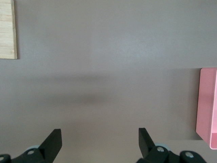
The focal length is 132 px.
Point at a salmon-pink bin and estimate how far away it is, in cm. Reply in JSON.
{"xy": [206, 102], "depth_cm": 52.1}
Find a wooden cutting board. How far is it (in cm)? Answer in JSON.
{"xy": [8, 30], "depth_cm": 54.4}
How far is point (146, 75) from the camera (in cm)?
57.1
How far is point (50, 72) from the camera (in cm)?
58.1
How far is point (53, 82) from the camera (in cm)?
58.7
